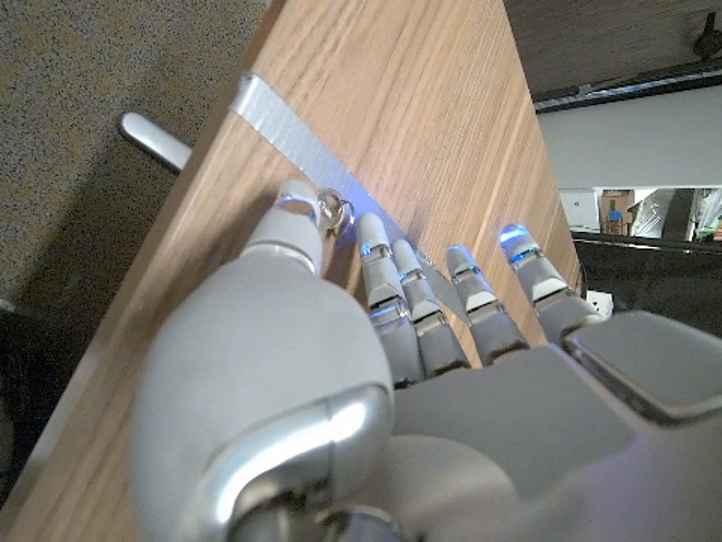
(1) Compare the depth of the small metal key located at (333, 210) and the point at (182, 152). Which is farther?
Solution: The point at (182, 152)
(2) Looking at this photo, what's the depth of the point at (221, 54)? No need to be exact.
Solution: 98 cm
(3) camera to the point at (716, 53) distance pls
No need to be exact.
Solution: 119 cm
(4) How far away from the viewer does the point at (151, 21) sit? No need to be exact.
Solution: 87 cm
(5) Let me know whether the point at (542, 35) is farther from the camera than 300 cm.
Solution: No
